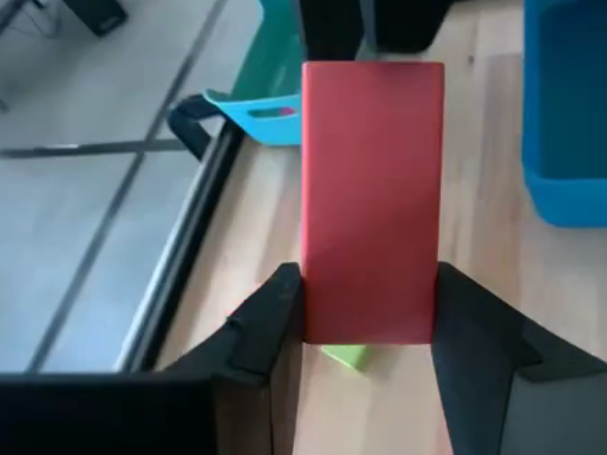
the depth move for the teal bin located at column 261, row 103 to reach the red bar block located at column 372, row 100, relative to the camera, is closer
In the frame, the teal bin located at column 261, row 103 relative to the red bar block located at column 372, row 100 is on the left.
